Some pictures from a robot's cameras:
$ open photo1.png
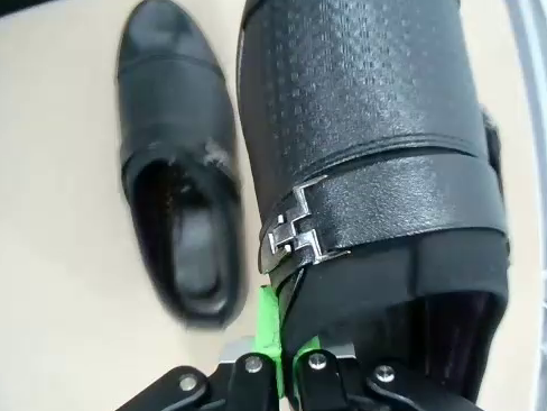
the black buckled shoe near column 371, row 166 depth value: 104 mm
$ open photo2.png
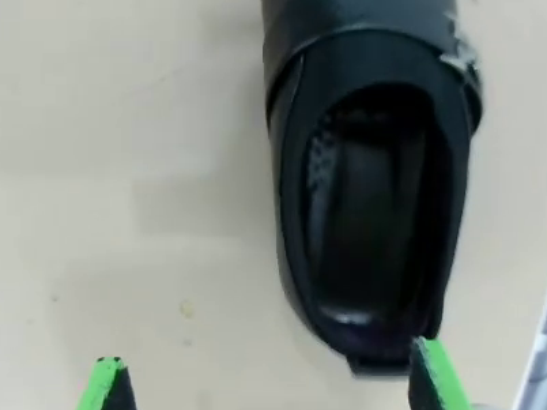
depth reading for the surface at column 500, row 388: 297 mm
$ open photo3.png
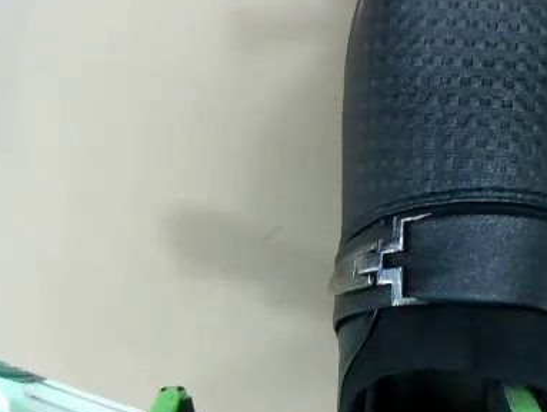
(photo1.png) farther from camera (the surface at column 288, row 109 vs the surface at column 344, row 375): The surface at column 288, row 109
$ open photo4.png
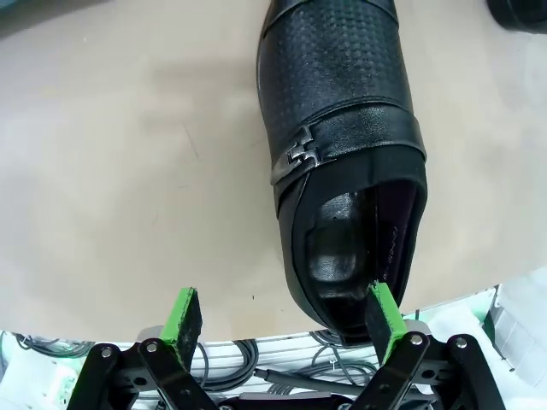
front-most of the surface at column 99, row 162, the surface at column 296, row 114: The surface at column 296, row 114
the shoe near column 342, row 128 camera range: 139 mm
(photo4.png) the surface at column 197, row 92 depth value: 198 mm
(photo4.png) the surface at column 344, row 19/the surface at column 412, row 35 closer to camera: The surface at column 344, row 19
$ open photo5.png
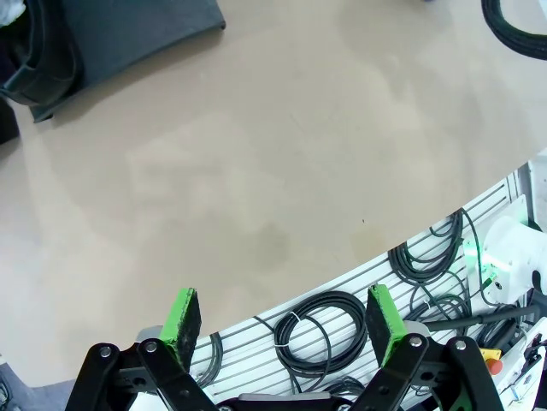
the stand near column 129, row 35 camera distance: 235 mm
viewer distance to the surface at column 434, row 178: 369 mm
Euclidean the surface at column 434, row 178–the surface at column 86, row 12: 450 mm
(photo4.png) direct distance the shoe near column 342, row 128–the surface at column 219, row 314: 202 mm
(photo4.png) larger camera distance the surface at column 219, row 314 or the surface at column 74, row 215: The surface at column 219, row 314
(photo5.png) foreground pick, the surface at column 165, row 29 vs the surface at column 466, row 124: The surface at column 165, row 29
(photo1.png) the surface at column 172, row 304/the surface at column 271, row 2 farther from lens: The surface at column 172, row 304
